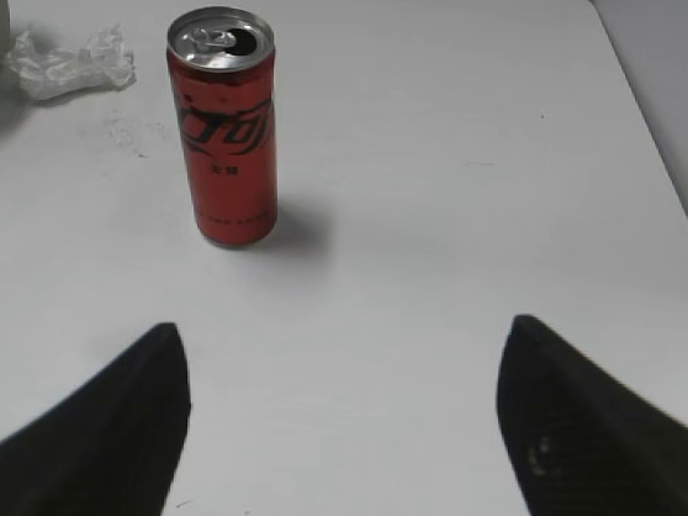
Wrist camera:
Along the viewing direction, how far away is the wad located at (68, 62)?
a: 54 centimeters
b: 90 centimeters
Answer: a
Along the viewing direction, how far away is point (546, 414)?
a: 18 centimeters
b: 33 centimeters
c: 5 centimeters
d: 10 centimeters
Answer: d
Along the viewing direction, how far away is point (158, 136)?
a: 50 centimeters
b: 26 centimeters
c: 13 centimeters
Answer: a
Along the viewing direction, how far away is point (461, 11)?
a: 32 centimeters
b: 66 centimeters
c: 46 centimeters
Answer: b
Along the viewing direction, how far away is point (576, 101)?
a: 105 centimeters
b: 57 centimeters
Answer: b
